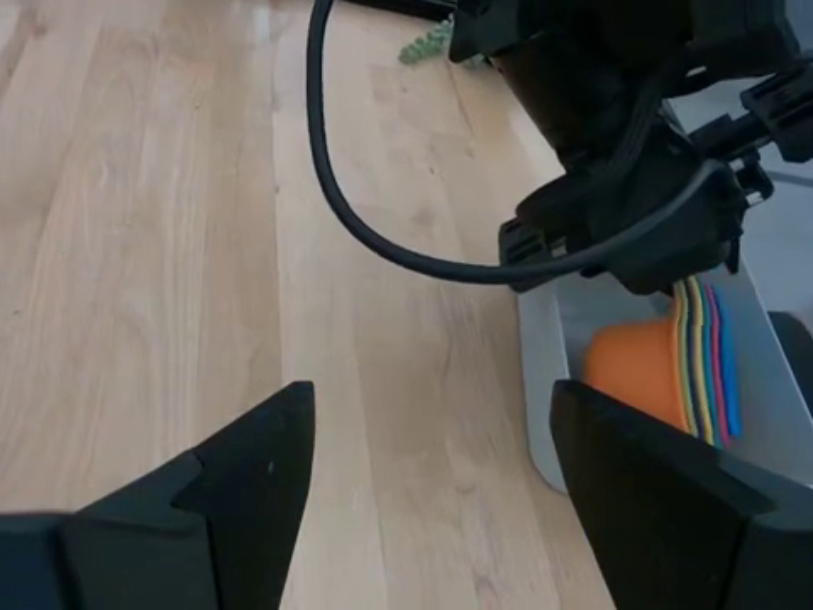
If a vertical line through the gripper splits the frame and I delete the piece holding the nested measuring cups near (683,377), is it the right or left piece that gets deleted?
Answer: right
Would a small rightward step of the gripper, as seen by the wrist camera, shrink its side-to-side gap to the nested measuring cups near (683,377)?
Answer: yes
